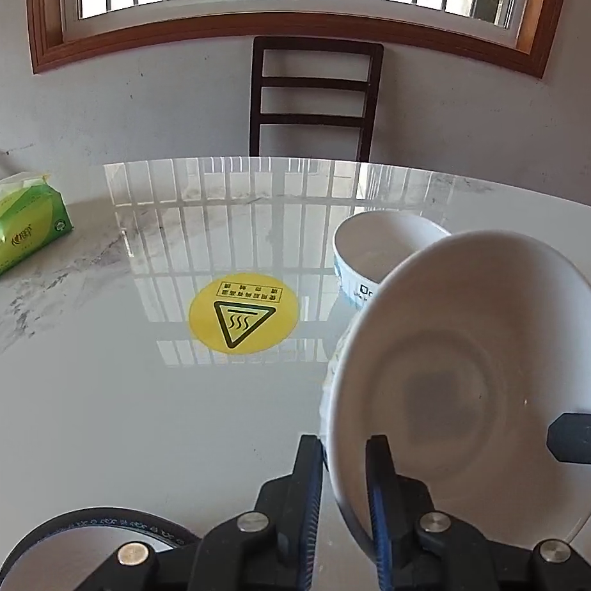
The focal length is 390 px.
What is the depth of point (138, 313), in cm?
32.1
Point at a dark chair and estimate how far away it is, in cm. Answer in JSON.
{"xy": [313, 84], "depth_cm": 87.8}
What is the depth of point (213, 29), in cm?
73.3
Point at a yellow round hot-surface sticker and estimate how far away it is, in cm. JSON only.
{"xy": [242, 316], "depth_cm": 32.9}
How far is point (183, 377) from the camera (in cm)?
28.5
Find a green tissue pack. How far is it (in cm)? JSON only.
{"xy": [18, 232], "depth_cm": 32.5}
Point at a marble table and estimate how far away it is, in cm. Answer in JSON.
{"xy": [61, 398], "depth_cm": 25.6}
